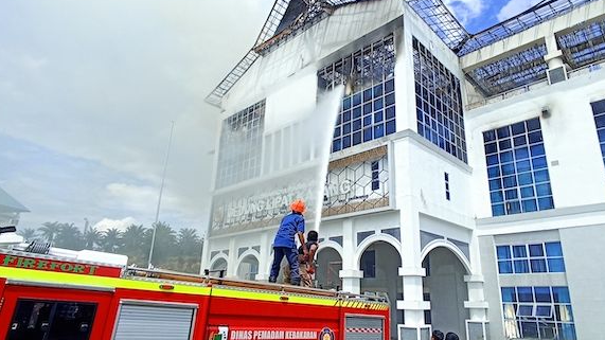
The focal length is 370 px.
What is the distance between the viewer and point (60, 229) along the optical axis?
1255 cm

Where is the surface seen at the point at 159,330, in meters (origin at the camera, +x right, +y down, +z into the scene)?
(-1.59, 1.81, 4.24)

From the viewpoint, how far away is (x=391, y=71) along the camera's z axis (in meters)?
18.9

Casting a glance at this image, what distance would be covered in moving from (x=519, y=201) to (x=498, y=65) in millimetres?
10324

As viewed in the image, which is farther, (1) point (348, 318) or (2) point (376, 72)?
(2) point (376, 72)

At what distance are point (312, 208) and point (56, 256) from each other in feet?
48.5

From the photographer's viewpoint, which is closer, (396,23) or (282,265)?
(282,265)

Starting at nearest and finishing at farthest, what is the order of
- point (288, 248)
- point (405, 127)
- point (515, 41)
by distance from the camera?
point (288, 248) < point (405, 127) < point (515, 41)

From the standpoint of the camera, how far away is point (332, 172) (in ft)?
66.4

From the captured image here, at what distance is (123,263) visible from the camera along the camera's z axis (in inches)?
176

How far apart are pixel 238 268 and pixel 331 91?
12618 mm

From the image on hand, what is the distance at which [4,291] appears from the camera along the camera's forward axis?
141 inches

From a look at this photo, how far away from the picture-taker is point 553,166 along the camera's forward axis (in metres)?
18.9

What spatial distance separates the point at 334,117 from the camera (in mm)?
20768

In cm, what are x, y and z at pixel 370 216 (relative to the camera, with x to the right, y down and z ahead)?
(328, 223, 1725)

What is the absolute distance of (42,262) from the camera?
3.79 metres

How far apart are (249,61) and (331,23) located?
23.7ft

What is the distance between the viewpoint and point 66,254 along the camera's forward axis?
4277mm

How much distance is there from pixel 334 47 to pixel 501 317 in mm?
17550

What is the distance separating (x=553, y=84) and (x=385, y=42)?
1018cm

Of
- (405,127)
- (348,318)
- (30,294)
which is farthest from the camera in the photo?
(405,127)

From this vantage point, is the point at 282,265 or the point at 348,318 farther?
the point at 282,265

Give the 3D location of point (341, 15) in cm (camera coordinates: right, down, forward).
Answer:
(234, -887, 2136)
